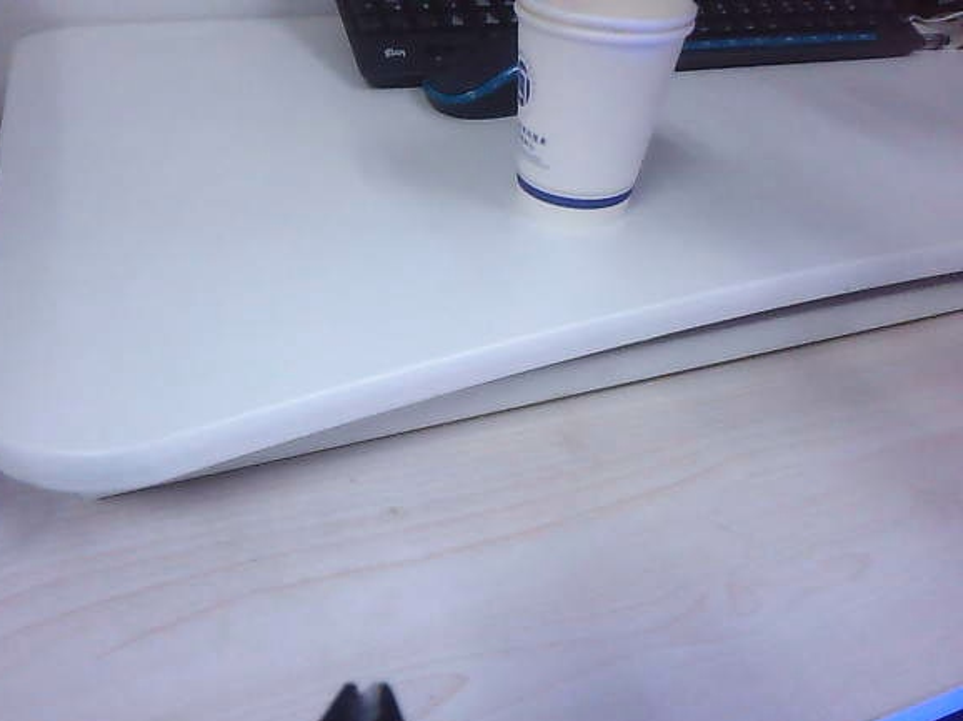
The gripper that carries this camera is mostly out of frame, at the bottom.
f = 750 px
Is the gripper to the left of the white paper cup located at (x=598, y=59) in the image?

Yes

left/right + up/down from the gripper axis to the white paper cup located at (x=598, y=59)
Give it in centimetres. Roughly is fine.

Right 7 centimetres, up 5 centimetres

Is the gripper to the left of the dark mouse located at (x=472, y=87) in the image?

Yes

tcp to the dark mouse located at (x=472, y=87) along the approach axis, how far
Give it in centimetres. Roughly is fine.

41 centimetres

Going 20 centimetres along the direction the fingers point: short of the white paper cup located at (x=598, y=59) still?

Yes

